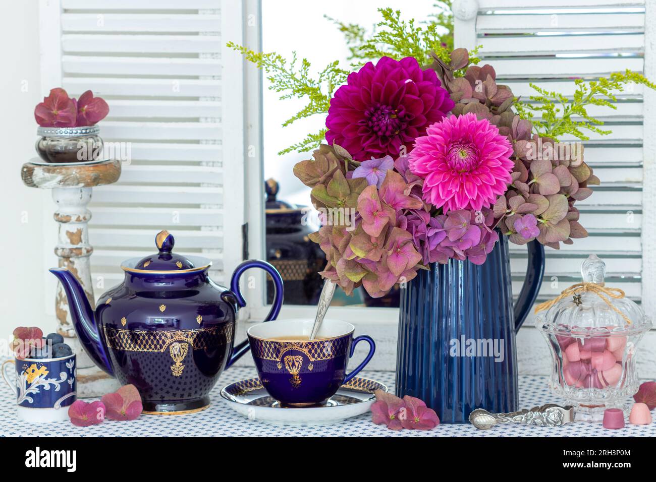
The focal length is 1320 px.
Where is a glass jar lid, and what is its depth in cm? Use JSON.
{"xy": [592, 307], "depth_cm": 119.1}
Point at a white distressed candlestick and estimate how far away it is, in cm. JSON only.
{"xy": [74, 249], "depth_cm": 127.7}
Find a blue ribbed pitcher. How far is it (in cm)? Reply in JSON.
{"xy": [465, 334], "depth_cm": 116.2}
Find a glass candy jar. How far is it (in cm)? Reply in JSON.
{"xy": [593, 342], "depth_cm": 117.7}
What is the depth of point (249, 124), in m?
1.409
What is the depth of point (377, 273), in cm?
113.3
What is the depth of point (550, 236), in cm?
114.9
